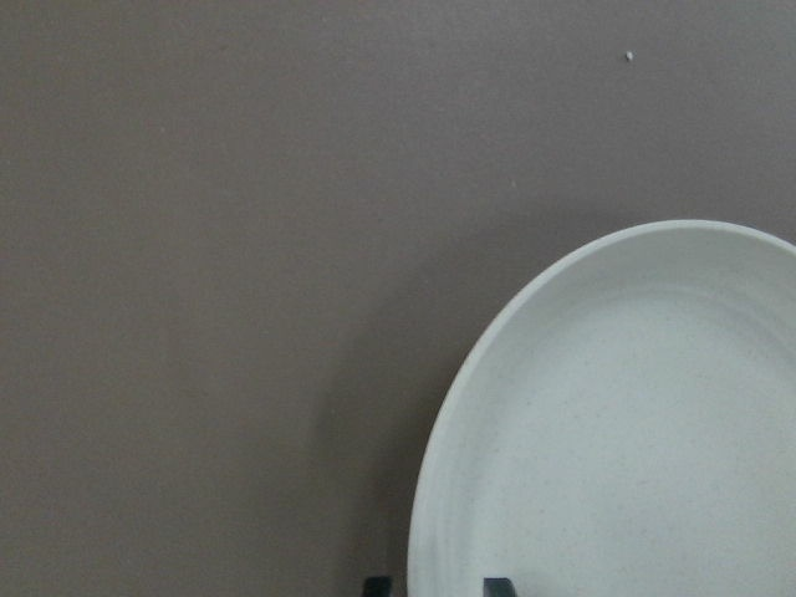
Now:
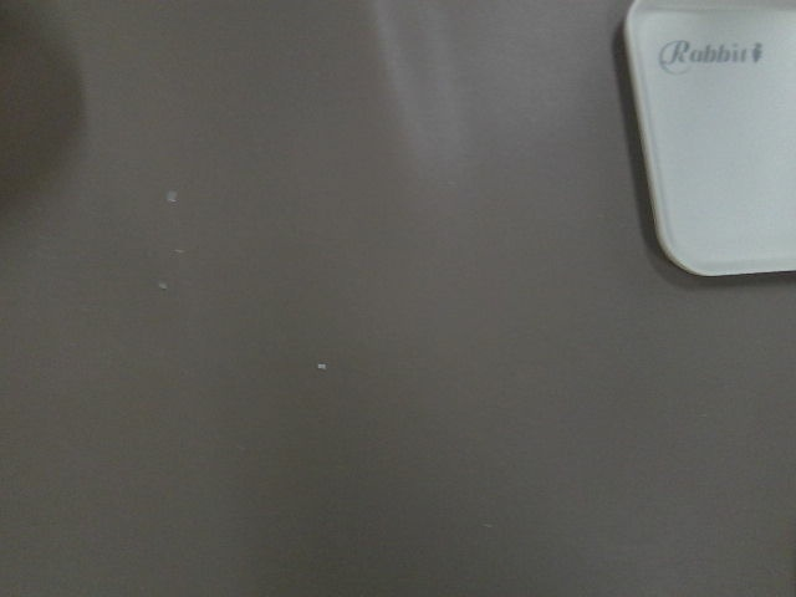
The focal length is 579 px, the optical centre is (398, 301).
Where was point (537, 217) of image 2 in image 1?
out of view
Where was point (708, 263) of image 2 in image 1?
out of view
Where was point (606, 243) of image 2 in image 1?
out of view
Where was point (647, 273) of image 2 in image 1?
out of view
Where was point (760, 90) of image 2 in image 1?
out of view
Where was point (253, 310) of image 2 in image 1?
out of view
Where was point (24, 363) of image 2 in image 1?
out of view
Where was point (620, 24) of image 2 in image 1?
out of view
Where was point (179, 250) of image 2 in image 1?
out of view
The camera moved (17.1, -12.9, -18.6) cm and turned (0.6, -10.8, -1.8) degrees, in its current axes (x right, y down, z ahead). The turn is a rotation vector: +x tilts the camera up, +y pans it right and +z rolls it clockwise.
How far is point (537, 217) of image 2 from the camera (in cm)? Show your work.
Match in image 1: out of view, so can't triangulate
Depth ≈ 41.0 cm
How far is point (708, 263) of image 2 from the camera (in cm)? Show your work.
Match in image 1: out of view, so can't triangulate
Depth ≈ 41.5 cm
